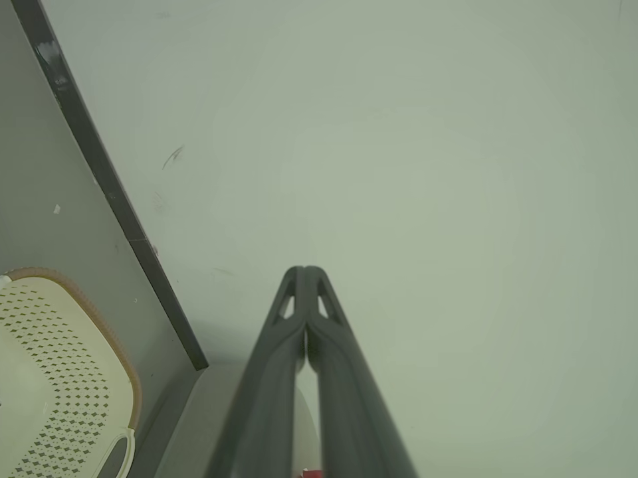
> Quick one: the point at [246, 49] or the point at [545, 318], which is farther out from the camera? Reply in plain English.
Between the point at [545, 318] and the point at [246, 49], the more distant from the lens is the point at [545, 318].
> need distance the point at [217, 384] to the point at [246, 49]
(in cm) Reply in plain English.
From the point at [217, 384] to the point at [246, 49] it is 62.4 centimetres.
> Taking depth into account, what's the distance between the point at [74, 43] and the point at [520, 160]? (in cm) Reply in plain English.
The distance separating the point at [74, 43] and the point at [520, 160] is roughly 71.9 centimetres.
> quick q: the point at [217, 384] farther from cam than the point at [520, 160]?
yes
